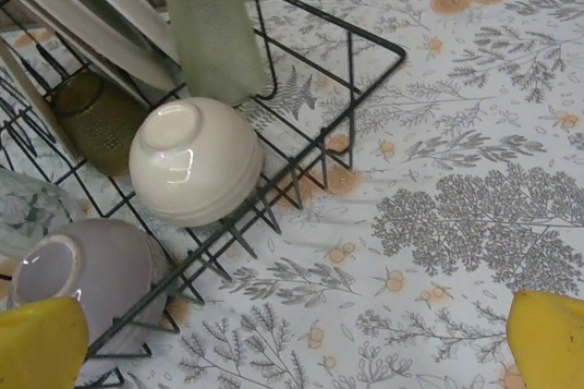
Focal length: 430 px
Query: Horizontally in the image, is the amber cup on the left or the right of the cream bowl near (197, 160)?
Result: left
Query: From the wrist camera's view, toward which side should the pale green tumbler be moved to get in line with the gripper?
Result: right
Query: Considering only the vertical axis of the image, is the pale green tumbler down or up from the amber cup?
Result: up
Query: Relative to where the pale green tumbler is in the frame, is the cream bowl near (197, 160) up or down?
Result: down
